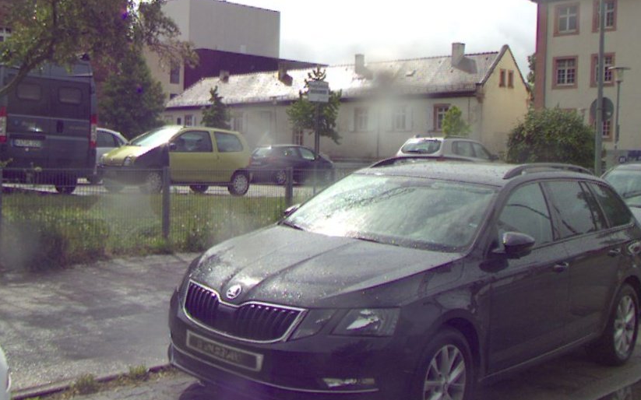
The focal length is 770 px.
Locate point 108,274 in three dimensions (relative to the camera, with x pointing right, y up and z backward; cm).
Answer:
(-228, -79, -814)

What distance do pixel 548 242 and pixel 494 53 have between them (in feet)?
187

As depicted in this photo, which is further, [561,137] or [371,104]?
[371,104]

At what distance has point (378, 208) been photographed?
21.6ft

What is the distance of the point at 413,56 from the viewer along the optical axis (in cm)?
6532

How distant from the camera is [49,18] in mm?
9151

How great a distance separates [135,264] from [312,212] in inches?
150

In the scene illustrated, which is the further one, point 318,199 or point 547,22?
point 547,22

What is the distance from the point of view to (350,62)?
69.1 metres

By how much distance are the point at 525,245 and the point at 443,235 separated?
1359mm

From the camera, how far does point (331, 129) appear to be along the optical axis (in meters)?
61.3

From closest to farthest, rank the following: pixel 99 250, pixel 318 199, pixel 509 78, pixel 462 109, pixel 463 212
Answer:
pixel 318 199 < pixel 463 212 < pixel 99 250 < pixel 462 109 < pixel 509 78

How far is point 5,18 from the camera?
8137 millimetres

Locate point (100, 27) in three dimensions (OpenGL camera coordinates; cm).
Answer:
(-244, 186, -830)

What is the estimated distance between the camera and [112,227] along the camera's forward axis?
1056cm

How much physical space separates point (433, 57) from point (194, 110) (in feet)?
84.9

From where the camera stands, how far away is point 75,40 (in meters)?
8.96

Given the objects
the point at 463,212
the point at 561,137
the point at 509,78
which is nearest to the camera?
the point at 463,212

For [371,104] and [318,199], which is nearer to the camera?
[318,199]

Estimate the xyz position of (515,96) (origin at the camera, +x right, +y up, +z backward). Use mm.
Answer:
(13837, 7321, -60895)

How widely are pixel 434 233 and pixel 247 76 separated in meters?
72.2

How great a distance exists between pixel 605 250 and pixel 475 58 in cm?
5668

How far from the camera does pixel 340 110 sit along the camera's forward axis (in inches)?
2596
